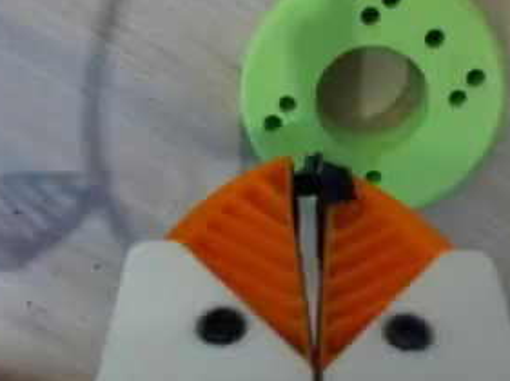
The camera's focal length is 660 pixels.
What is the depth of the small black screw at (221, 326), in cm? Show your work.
Actual size ~ 1.0 cm
Opposite edges: (196, 326), (245, 326)
Size in the image = 245 - 196 = 49 px
Distance = focal length * actual size / size in the image = 660 * 1.0 / 49 = 13.5 cm
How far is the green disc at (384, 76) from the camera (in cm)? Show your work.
Actual size ~ 8.6 cm
Opposite edges: (254, 35), (501, 113)
Size in the image = sqrt((501 - 254)**2 + (113 - 35)**2) = 259 px
Distance = focal length * actual size / size in the image = 660 * 8.6 / 259 = 21.9 cm
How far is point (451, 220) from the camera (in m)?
0.259
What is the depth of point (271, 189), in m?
0.174
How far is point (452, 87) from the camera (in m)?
0.217
